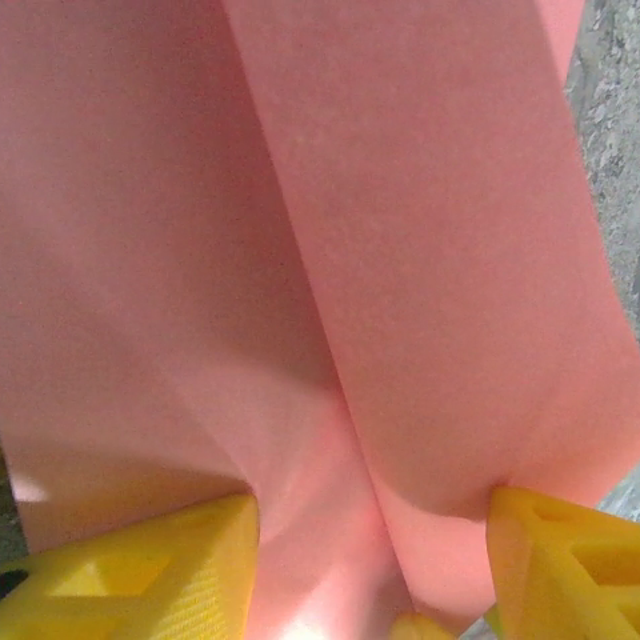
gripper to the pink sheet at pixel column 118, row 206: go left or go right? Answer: Left.
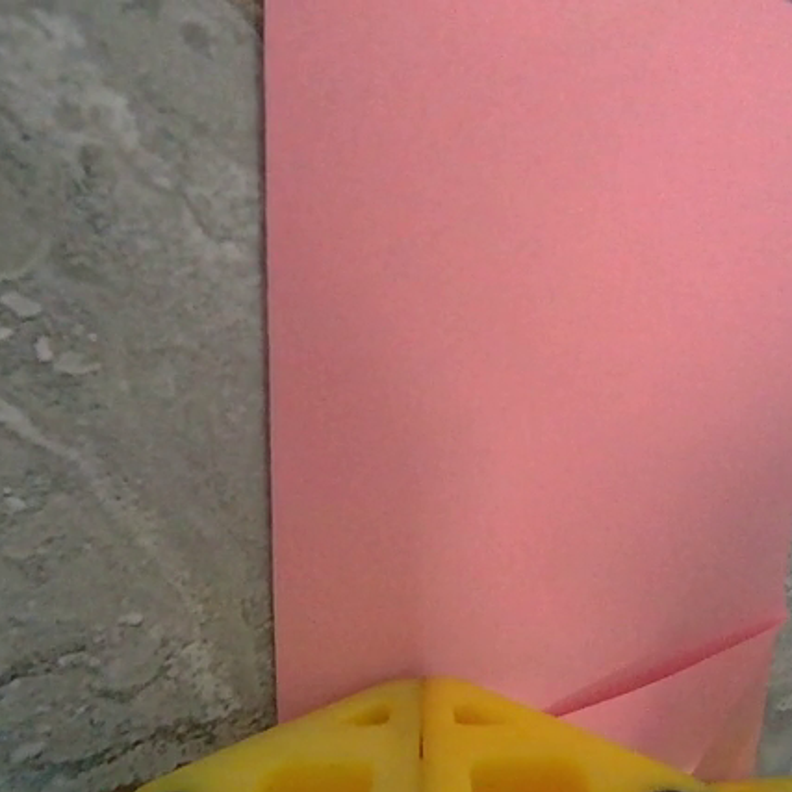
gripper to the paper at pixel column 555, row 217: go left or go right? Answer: Right.
